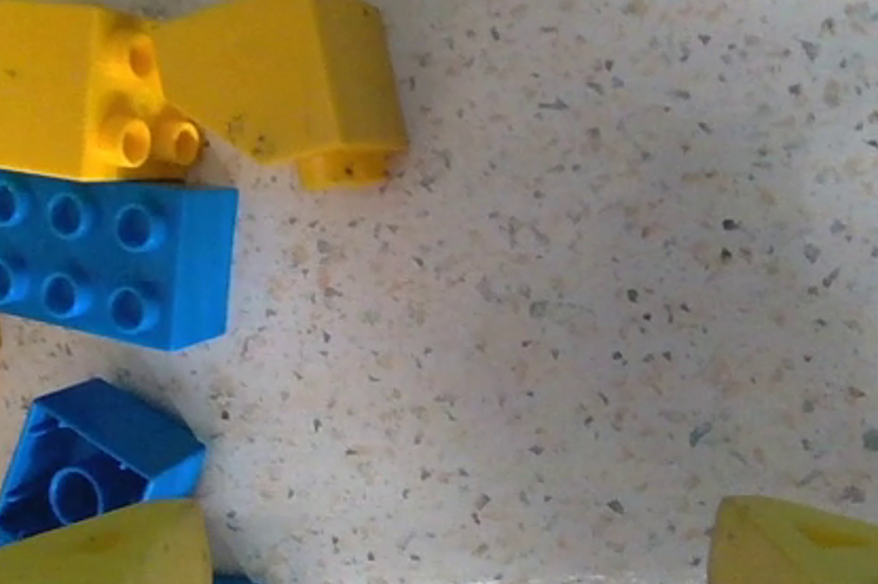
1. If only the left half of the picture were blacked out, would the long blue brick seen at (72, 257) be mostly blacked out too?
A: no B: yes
B
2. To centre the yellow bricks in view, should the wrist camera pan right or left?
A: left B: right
A
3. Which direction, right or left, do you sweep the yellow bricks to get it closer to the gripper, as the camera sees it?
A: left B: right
B
